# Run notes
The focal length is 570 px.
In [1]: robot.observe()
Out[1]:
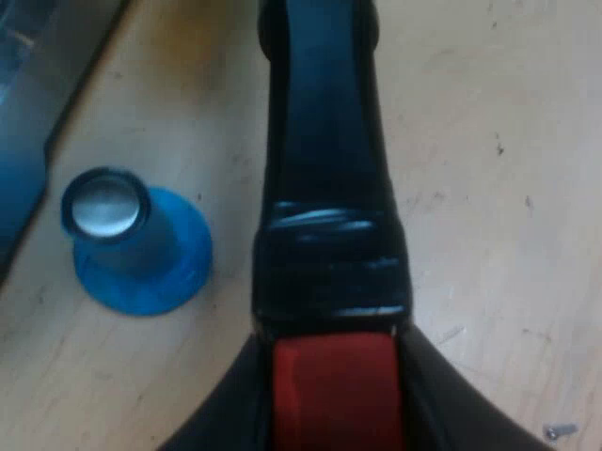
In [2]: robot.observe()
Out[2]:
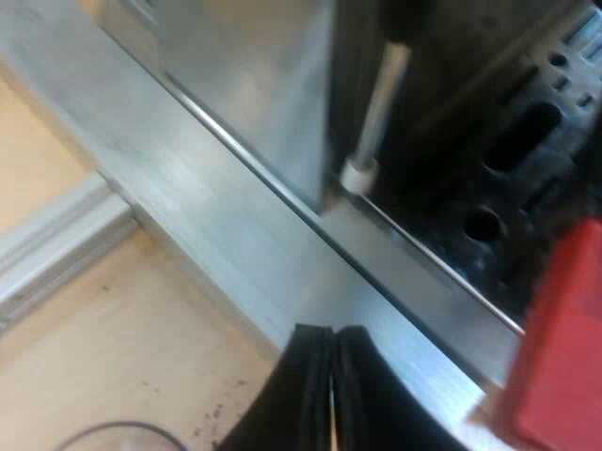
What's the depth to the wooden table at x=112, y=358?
approximately 294 mm

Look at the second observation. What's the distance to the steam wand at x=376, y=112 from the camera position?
approximately 203 mm

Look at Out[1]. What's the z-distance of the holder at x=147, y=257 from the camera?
approximately 185 mm

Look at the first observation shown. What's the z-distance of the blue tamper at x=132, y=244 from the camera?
approximately 167 mm

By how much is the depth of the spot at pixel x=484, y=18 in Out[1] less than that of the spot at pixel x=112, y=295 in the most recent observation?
40 mm

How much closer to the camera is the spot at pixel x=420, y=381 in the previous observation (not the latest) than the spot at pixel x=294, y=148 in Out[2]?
161 mm

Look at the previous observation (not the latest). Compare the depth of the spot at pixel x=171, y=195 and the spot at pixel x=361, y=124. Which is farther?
the spot at pixel x=171, y=195

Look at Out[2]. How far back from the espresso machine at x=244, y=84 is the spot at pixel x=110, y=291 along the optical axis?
approximately 60 mm

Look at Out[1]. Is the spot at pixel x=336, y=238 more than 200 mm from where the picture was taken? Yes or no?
no

